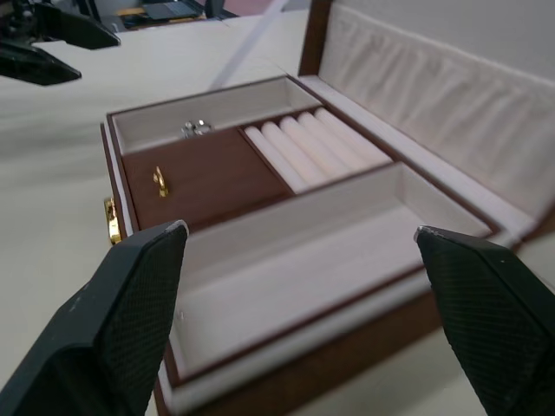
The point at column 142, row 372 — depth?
It's about 6.8 cm away.
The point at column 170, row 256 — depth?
It's about 8.6 cm away.
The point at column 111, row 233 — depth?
It's about 17.2 cm away.
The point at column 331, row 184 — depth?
It's about 18.5 cm away.
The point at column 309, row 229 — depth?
It's about 18.1 cm away.
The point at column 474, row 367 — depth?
It's about 7.5 cm away.
